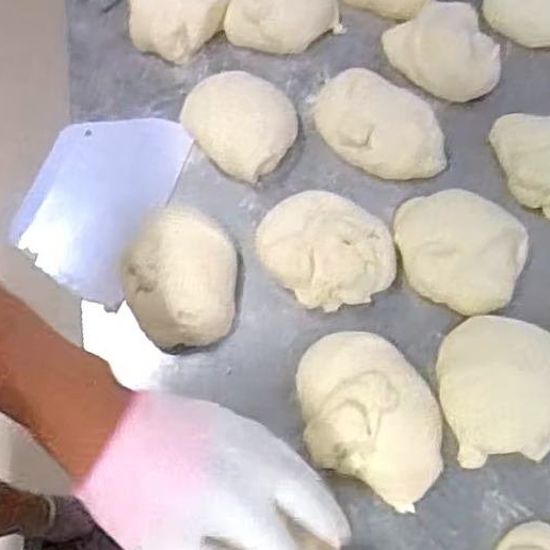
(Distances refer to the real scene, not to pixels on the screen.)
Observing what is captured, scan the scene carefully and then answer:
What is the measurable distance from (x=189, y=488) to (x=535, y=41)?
0.568m

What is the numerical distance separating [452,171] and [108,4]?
1.383 ft

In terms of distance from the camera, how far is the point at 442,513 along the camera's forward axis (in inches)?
19.29

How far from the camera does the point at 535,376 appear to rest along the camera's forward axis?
1.637 feet

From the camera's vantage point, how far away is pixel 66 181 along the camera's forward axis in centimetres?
64.3

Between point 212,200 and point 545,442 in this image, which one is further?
point 212,200

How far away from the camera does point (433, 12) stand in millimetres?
663

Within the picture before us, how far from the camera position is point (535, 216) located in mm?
587

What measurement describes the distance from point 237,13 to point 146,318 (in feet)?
1.101

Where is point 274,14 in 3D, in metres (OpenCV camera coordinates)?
(-0.001, -0.260, 0.657)

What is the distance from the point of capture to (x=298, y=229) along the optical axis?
0.561m

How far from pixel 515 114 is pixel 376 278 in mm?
218

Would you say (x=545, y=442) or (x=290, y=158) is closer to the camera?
(x=545, y=442)

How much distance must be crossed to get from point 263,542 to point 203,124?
0.392m

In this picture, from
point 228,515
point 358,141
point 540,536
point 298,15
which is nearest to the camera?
point 228,515

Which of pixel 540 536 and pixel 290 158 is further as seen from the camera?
pixel 290 158

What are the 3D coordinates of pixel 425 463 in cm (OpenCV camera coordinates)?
(11.1, 13.8, 48.7)

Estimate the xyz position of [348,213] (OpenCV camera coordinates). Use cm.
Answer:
(6.0, -5.1, 54.8)

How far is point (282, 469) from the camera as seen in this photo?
409mm

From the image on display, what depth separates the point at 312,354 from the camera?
1.716ft

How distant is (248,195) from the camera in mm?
612

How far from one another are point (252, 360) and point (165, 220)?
5.68 inches

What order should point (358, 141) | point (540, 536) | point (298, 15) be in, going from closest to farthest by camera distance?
point (540, 536) → point (358, 141) → point (298, 15)
